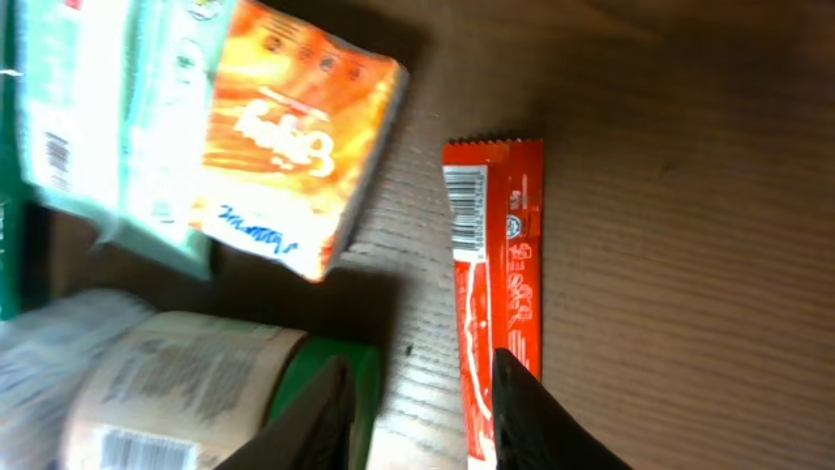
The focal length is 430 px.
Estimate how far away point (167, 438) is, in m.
0.12
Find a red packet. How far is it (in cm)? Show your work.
Position in the image: (491, 169)
Edge pixels: (457, 304), (539, 304)
Size in the image = 539 − 457 = 82 px
Actual size ≈ 2.9 cm
Depth = focal length × actual size / size in the image = 430 × 2.9 / 82 = 15.2 cm
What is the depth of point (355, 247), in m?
0.16
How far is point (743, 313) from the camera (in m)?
0.15
